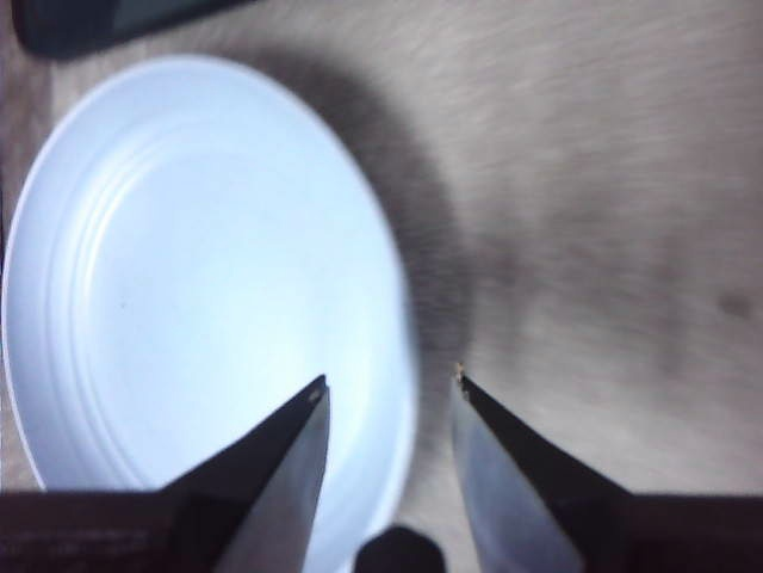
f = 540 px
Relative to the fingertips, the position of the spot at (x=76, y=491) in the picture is lower.
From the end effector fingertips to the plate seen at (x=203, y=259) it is 12.0 cm.
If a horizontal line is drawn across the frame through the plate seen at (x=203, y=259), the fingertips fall below it.
